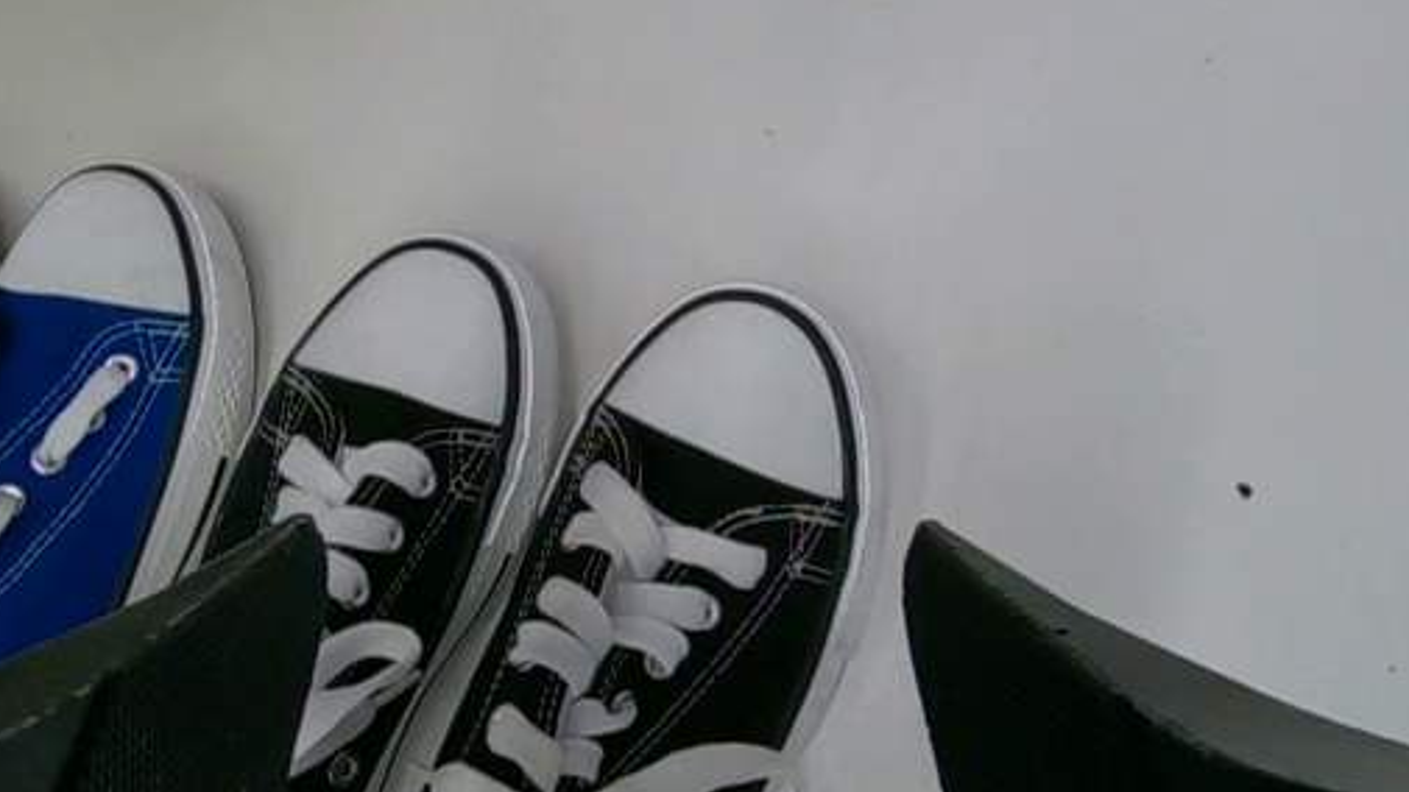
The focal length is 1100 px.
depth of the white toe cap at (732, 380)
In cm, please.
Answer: 28.9 cm
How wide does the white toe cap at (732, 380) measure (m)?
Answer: 0.056 m
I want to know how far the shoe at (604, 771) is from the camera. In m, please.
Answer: 0.248 m
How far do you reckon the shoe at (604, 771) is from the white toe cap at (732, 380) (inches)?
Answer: 4.1 in
